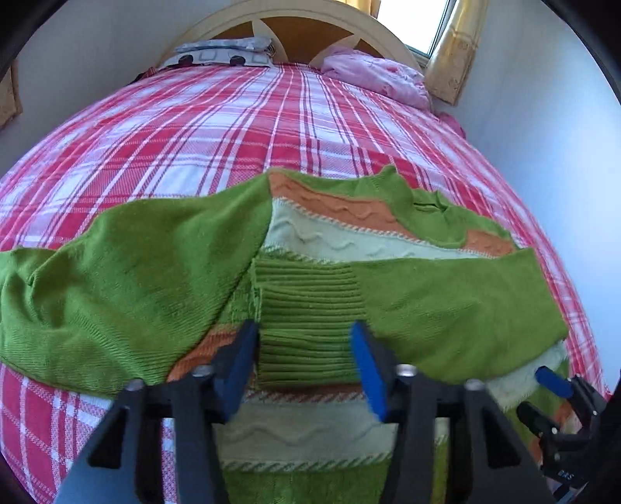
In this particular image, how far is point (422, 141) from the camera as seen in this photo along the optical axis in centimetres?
44.9

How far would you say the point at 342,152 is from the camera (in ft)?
0.935

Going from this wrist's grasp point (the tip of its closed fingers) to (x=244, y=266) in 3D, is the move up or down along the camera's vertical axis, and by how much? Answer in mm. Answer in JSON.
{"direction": "up", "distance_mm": 34}

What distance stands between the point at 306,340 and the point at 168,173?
205mm

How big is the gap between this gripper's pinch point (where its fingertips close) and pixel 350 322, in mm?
28

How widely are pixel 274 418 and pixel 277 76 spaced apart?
0.972m

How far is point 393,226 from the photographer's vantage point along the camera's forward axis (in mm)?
204

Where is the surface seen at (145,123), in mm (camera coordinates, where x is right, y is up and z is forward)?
(-254, 229, 269)

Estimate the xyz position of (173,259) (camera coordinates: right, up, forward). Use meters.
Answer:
(-0.082, 0.003, 0.133)

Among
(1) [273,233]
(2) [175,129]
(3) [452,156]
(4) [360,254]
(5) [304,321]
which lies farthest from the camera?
(3) [452,156]

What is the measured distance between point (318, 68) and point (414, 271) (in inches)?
59.12

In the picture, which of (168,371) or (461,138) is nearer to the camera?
(168,371)

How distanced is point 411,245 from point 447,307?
65 mm

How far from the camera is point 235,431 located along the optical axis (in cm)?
8.9

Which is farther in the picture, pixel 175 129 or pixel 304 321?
pixel 175 129

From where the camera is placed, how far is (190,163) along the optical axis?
21.3cm

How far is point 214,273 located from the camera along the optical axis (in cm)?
13.4

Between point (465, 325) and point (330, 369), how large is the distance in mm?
112

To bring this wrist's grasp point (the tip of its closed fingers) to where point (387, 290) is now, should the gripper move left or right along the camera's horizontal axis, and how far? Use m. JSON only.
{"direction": "right", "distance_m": 0.059}

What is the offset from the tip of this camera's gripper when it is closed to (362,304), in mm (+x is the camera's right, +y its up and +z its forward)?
(37, 10, 13)

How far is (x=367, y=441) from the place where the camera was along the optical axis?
0.095 metres

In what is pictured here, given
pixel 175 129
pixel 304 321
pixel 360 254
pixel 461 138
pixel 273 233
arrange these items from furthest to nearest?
pixel 461 138 > pixel 175 129 > pixel 360 254 > pixel 273 233 > pixel 304 321

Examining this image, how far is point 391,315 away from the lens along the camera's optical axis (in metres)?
0.145

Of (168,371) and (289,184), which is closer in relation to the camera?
(168,371)

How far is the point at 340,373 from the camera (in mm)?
114

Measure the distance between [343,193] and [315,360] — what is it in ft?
0.516

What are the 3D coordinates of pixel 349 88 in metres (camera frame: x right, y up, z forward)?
(0.179, 0.685, 0.726)
